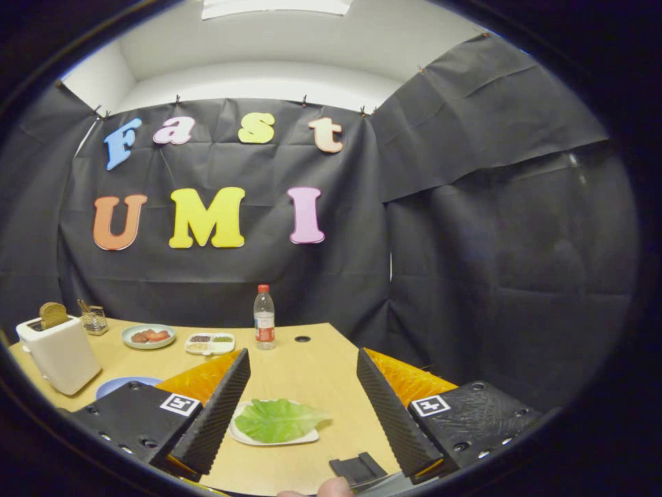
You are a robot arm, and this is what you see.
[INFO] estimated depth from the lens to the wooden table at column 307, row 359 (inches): 21.4
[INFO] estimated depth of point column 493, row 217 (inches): 22.7
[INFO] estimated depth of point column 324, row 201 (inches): 43.2
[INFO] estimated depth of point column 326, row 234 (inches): 43.4
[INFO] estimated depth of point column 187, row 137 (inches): 34.2
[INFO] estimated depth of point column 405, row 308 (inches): 38.4
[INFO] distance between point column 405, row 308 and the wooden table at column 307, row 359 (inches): 23.6
